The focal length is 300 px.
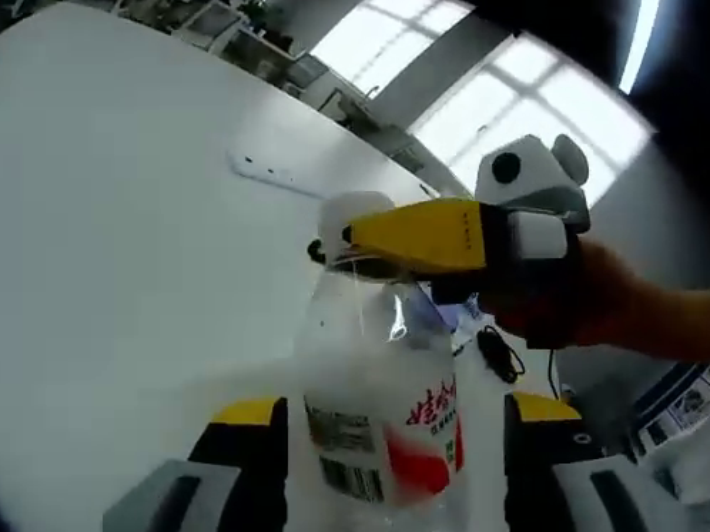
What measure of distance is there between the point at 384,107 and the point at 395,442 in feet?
10.952

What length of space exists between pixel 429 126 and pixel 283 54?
5.854 ft

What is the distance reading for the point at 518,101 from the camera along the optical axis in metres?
2.191

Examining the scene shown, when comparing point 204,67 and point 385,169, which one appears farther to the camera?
point 385,169

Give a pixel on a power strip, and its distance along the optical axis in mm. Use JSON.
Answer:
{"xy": [274, 176], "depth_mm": 356}

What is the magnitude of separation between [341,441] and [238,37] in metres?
5.589

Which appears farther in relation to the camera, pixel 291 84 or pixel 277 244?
pixel 291 84

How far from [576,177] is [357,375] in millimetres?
193

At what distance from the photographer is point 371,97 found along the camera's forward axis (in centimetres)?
301.4

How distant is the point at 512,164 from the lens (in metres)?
0.169

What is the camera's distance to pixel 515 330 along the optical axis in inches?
7.18

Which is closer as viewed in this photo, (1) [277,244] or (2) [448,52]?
(1) [277,244]

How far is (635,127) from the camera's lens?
1.545 m

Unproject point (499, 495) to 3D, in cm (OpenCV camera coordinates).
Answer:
(12.4, 21.5, 19.2)

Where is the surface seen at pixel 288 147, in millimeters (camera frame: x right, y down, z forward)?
(-117, -198, 473)

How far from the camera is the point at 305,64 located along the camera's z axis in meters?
2.613

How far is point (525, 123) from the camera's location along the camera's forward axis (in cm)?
216.7

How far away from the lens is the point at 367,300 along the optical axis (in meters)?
0.106

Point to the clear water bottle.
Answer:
(381,425)
